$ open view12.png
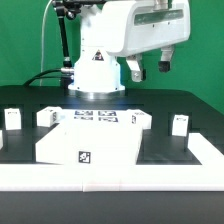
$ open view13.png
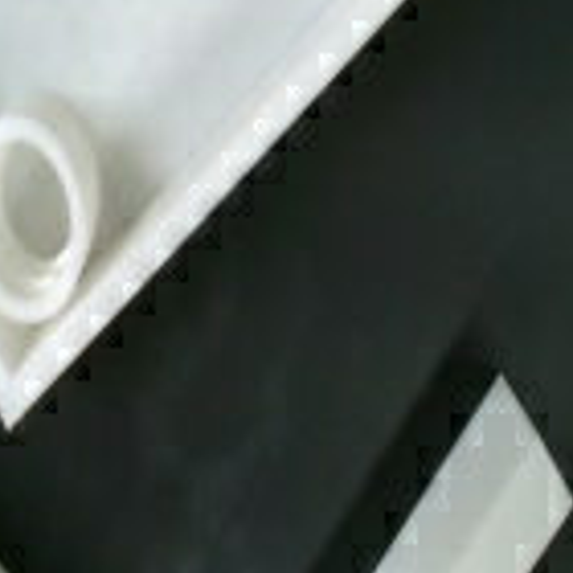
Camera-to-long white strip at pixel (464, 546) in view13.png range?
8.2 inches

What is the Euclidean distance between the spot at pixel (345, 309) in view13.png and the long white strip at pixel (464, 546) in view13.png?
2.3 inches

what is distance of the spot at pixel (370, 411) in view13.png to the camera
9.1 inches

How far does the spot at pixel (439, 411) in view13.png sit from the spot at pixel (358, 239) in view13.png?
1.9 inches

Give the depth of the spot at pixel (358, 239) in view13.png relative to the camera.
8.6 inches

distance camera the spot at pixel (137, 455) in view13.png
8.8 inches

